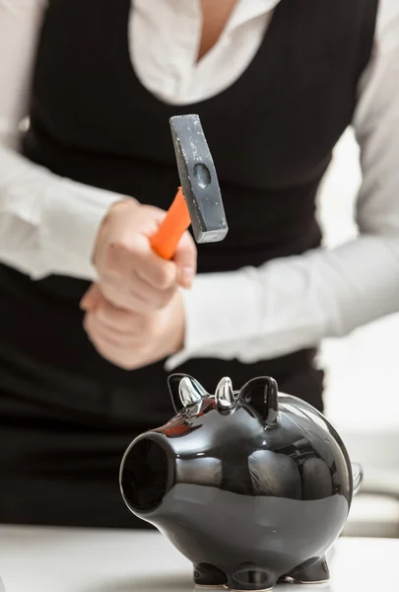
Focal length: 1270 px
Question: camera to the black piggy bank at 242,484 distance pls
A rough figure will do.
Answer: Around 94 cm.

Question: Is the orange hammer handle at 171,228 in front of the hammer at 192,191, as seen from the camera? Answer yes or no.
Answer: No.

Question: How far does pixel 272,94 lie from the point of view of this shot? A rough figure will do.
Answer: Around 141 cm.

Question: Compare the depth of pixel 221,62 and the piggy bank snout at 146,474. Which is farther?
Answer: Pixel 221,62.

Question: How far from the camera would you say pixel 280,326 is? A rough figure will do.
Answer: Around 142 cm.

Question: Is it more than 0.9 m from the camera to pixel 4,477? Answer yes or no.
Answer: Yes.

